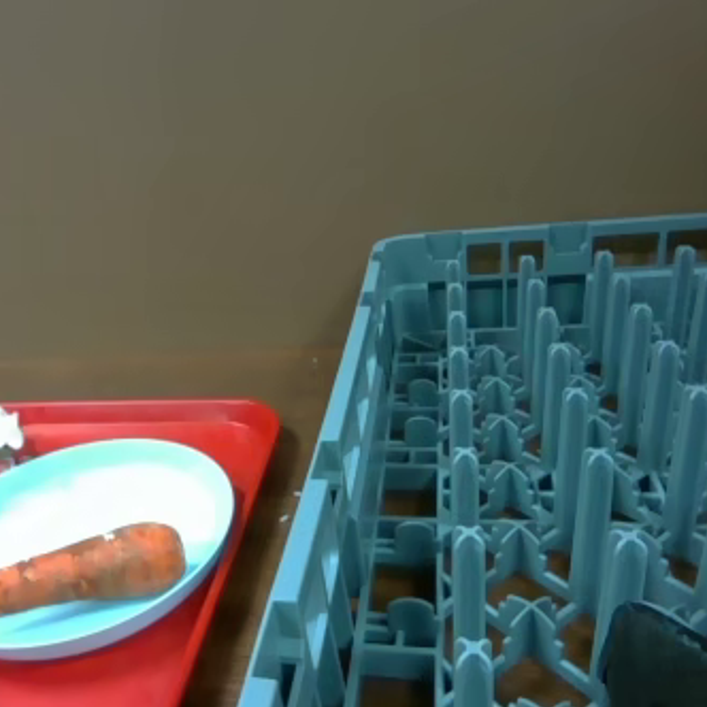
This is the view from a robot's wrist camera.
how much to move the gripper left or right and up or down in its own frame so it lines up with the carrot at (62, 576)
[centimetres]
It's 10.5 centimeters to the left and 15.4 centimeters down in the gripper's frame.

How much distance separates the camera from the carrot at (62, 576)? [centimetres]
The carrot at (62, 576) sits about 33.6 centimeters away.

